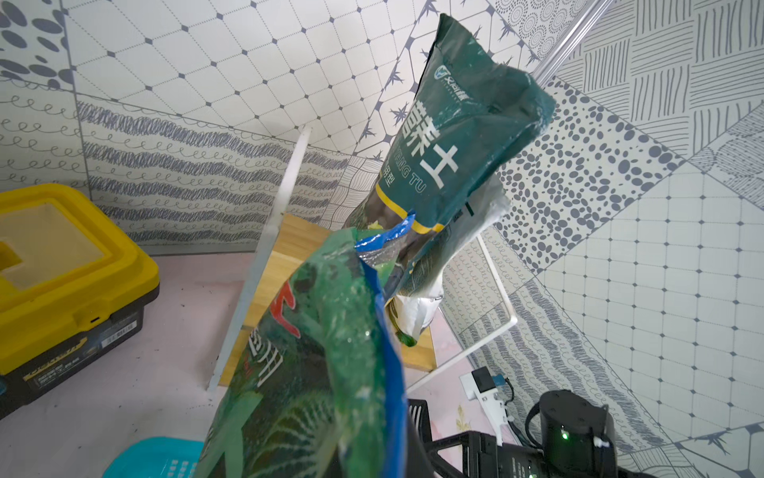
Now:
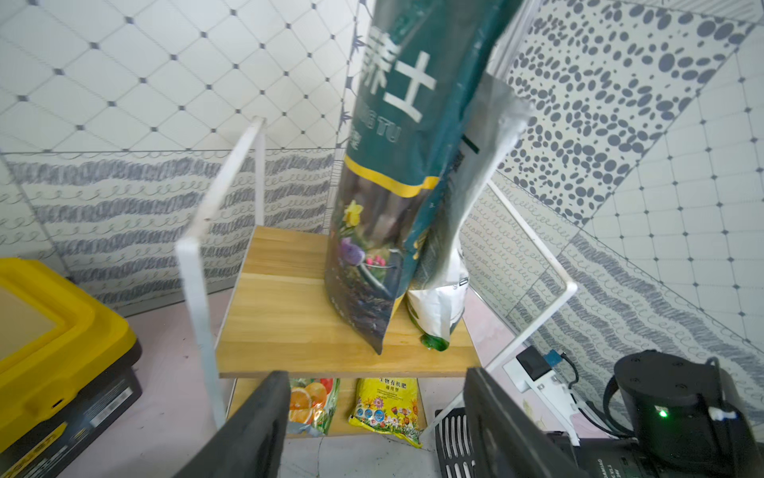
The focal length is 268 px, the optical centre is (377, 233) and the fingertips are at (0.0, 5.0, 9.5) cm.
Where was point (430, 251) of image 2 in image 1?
[420, 269]
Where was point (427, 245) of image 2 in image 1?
[419, 264]
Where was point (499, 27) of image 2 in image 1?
[503, 157]
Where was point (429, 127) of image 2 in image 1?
[447, 195]
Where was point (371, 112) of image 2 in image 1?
[408, 167]
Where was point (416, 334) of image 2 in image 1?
[393, 330]
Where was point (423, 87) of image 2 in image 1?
[448, 167]
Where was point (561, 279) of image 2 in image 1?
[508, 312]
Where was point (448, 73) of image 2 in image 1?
[467, 167]
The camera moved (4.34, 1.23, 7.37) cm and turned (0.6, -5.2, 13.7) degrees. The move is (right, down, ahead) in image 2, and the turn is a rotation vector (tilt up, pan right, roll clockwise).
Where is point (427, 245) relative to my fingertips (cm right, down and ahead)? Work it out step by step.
Same point in image 1: (419, 264)
Lens distortion: small
Corrected for the turn = (419, 264) rotated by (-0.6, 5.2, -13.7) degrees = (451, 253)
Shift in x = 451 − 427 = 24 px
Pixels from centre = 451 − 377 = 74 px
Depth = (focal length × move right − pixels from centre × move ahead) ÷ shift = (268 × 4.34 − 74 × 7.37) ÷ 24 = (1163.12 − 545.38) ÷ 24 = 617.74 ÷ 24 = 25.7 cm
Right of the camera = (x − centre x) × depth ÷ focal length = (427 − 377) × 25.7 ÷ 268 = 4.8 cm
Down from the camera = (y − centre y) × depth ÷ focal length = (245 − 233) × 25.7 ÷ 268 = 1.2 cm
Offset = (right, down, depth) − fingertips = (4.8, 1.2, 25.7) − (0.0, 5.0, 9.5) = (4.8, -3.8, 16.2) cm
Between the fingers? no
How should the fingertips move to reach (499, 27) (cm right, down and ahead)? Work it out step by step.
Same point in image 1: (503, 157)
Lens distortion: small
Corrected for the turn = (503, 157) rotated by (-0.6, 5.2, -13.7) degrees = (511, 125)
Shift in y = 125 − 27 = 98 px
Pixels from centre = 125 − 233 = -108 px
Depth = (focal length × move down − pixels from centre × move ahead) ÷ shift = (268 × 1.23 − (-108) × 7.37) ÷ 98 = (329.64 − (-795.96)) ÷ 98 = 1125.6 ÷ 98 = 11.5 cm
Right of the camera ≈ 5.3 cm
Down from the camera ≈ -8.3 cm
Offset = (right, down, depth) − fingertips = (5.3, -8.3, 11.5) − (0.0, 5.0, 9.5) = (5.3, -13.3, 2.0) cm
Between the fingers? no
